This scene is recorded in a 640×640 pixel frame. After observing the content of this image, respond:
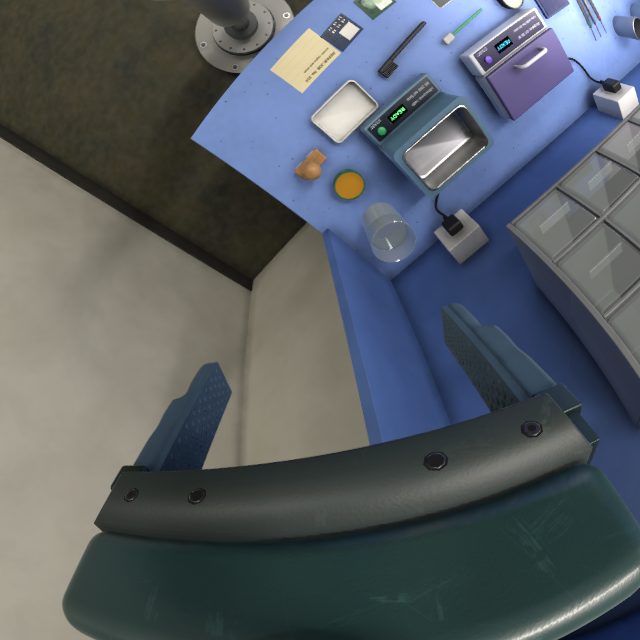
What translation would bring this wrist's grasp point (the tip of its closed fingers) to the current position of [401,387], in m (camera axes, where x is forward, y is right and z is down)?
(0.278, 0.109, 0.078)

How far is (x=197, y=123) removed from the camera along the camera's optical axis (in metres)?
1.09

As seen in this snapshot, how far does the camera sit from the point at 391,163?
0.58 metres

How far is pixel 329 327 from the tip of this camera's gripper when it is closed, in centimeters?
77.4

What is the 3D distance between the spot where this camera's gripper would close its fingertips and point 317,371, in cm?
72.8

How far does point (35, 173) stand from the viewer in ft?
2.95

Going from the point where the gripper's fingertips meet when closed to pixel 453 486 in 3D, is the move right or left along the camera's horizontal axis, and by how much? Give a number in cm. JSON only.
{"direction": "right", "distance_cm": 1.8}

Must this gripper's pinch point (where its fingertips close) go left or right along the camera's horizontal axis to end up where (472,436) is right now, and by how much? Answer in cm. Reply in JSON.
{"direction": "right", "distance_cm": 2.5}

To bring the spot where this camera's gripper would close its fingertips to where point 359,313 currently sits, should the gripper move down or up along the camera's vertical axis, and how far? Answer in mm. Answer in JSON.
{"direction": "up", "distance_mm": 26}

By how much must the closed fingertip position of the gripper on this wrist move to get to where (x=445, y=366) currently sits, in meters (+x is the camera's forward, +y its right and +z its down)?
(0.396, 0.223, 0.069)

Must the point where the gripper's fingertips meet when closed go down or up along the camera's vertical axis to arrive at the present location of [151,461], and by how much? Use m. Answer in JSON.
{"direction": "down", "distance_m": 0.032}

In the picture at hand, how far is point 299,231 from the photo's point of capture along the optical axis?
4.899 ft

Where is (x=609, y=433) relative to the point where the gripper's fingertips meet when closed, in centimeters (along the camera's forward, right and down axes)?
(12.6, 37.4, 13.3)

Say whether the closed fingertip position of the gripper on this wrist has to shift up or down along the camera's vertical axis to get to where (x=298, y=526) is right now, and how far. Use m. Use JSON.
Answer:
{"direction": "down", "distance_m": 0.020}

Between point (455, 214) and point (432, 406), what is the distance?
41.5cm

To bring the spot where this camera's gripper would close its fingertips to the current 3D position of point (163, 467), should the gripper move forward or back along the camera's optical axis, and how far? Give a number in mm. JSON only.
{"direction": "back", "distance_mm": 62}

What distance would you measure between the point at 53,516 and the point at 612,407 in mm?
1058

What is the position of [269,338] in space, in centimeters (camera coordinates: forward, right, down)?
(119.0, -19.0, 6.9)

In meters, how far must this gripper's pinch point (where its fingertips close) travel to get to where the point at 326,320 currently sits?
0.80

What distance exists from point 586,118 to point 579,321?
0.59 metres
